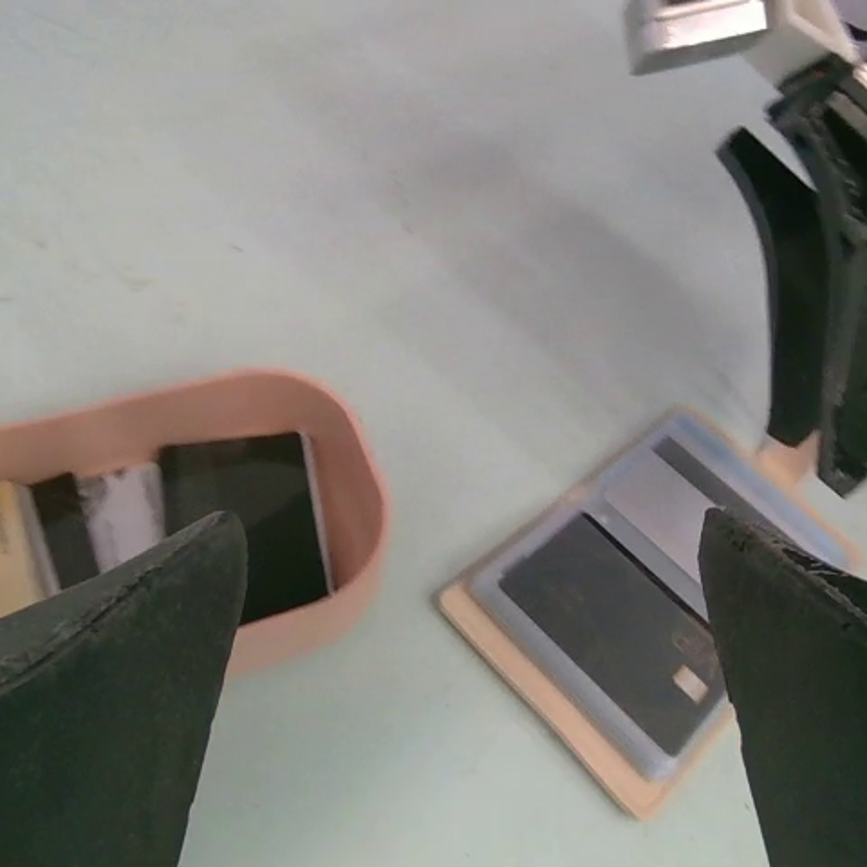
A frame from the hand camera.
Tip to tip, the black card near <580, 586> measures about three inches.
